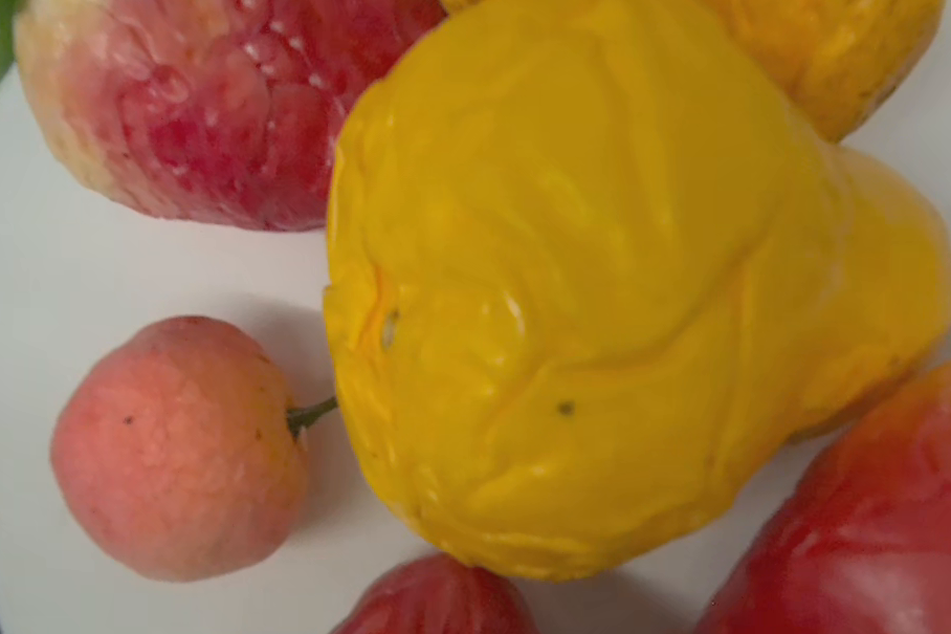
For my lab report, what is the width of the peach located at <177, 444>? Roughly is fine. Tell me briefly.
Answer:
About 4cm across.
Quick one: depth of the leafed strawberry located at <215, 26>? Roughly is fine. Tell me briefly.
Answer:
9cm from the camera.
